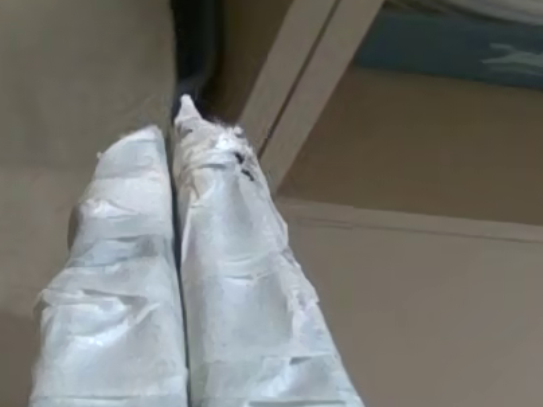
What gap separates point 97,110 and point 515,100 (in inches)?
9.95

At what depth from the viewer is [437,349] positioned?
0.598 m

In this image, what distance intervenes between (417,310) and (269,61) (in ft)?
0.836

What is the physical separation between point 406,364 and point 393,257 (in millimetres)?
156

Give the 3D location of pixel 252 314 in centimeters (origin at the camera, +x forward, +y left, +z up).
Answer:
(9.3, 0.2, -1.2)

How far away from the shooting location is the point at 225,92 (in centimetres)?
39.0

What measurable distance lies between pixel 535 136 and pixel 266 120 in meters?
0.197

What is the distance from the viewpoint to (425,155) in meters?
0.473

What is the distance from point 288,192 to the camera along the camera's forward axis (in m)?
0.432

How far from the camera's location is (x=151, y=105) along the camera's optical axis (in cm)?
37.6

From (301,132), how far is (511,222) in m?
0.146

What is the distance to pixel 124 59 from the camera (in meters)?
0.369

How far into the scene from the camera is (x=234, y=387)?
84 millimetres

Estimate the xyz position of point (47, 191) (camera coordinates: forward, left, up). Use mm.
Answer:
(390, 104, 6)

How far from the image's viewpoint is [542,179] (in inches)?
19.43

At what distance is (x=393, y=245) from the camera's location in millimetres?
475

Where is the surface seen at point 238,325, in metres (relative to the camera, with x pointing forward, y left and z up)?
(0.092, 0.004, -0.013)
